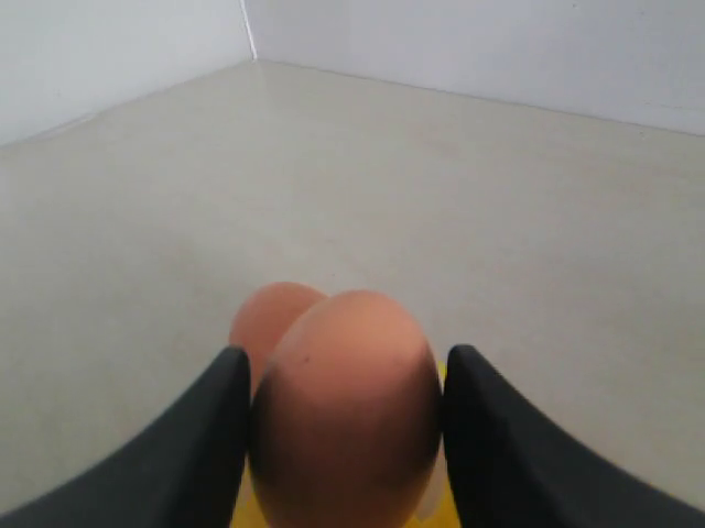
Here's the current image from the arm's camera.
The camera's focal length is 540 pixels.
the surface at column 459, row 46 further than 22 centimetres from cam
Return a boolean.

True

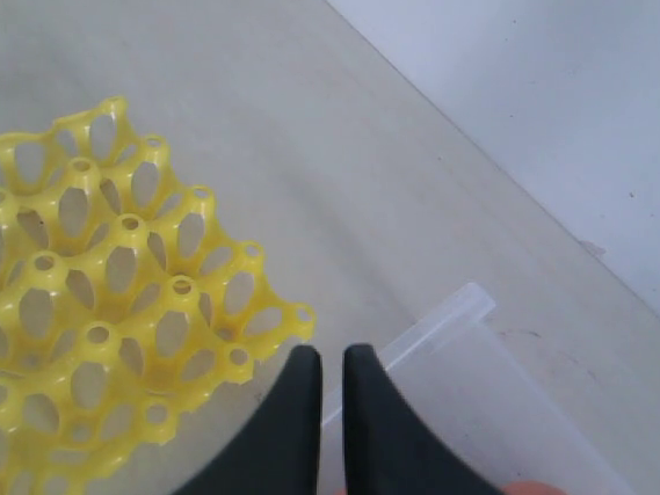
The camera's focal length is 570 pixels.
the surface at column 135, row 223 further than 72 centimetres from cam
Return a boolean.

False

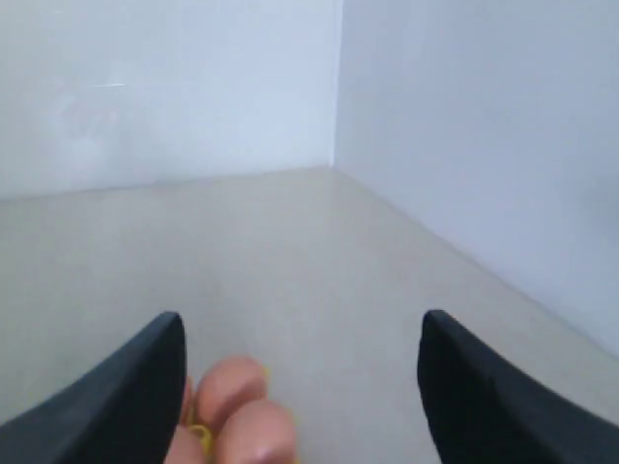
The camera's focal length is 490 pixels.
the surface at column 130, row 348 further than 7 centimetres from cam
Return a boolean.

True

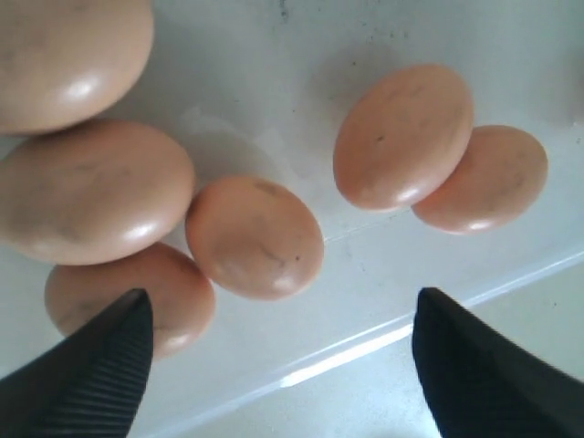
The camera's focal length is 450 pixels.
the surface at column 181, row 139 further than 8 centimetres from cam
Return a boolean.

True

